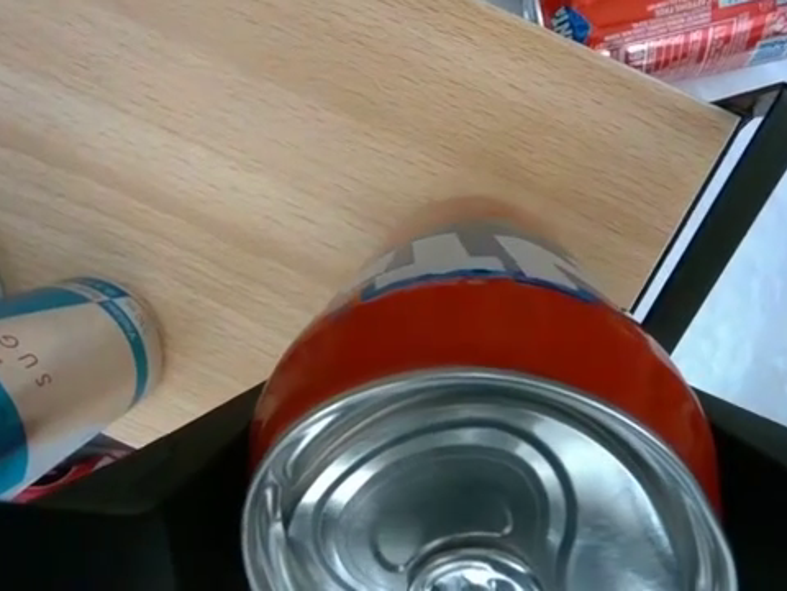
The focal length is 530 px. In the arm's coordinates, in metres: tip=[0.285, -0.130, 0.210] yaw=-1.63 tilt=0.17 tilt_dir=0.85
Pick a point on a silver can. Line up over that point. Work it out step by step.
Silver can: at (466, 478)
Going straight down, the gripper lands at: (460, 393)
Offset right in the picture ≈ 0.003 m
Offset up in the picture ≈ 0.008 m, after correcting for the viewing angle (in raw pixels, the point is below the landing spot)
Picture right, in the arm's axes = (cos(yaw), sin(yaw)) = (cos(-1.63), sin(-1.63)) = (-0.059, -0.998)
Picture up, in the arm's axes = (-sin(yaw), cos(yaw)) = (0.998, -0.059)
Move = offset right · picture right + offset up · picture up = 0.003 · (-0.059, -0.998) + 0.008 · (0.998, -0.059) = (0.008, -0.003) m
Target = tip + move = (0.285, -0.130) + (0.008, -0.003) = (0.293, -0.133) m
Distance to move = √(0.008² + (-0.003)²) = 0.009 m
Lined up to begin with (within 0.02 m)? 0.009 < 0.02, so yes
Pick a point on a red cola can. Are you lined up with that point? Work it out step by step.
Red cola can: at (481, 437)
Going straight down, the gripper lands at: (460, 393)
Offset right in the picture ≈ 0.004 m
Offset up in the picture ≈ 0.013 m, after correcting for the viewing angle (in raw pixels, the point is below the landing spot)
Picture right, in the arm's axes = (cos(yaw), sin(yaw)) = (cos(-1.63), sin(-1.63)) = (-0.059, -0.998)
Picture up, in the arm's axes = (-sin(yaw), cos(yaw)) = (0.998, -0.059)
Move = offset right · picture right + offset up · picture up = 0.004 · (-0.059, -0.998) + 0.013 · (0.998, -0.059) = (0.013, -0.005) m
Target = tip + move = (0.285, -0.130) + (0.013, -0.005) = (0.298, -0.135) m
Distance to move = √(0.013² + (-0.005)²) = 0.014 m
Lined up (within 0.02 m)? 0.014 < 0.02, so yes
